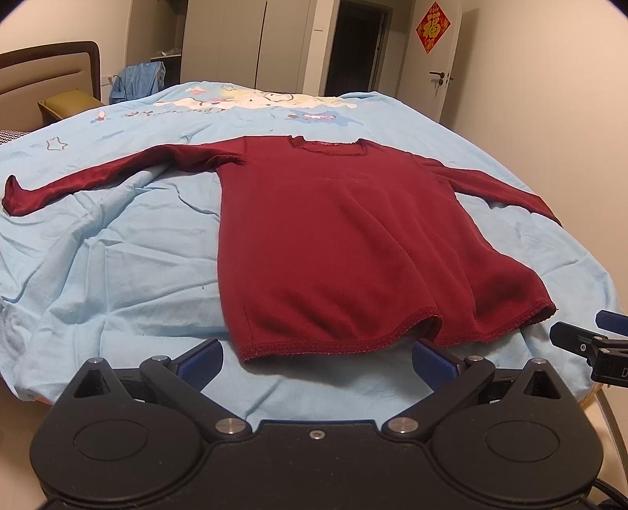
### Depth-wise, which is further back, the point at column 496, row 58 or the point at column 215, row 166?
My answer is the point at column 496, row 58.

### From the viewpoint of this shot, is the point at column 178, row 92 under 66 cm away?
no

### For this image, determine the depth of the point at column 381, row 408. Use cm.
Somewhere near 18.6 cm.

### what is the distance from camera to the point at column 415, row 135 minus the distance to the point at column 409, row 452
Use cm.
It's 80.7 cm farther away.

### How far from the point at column 381, row 408 is the point at column 409, row 452? Use cm.
Best guess: 15.0 cm.

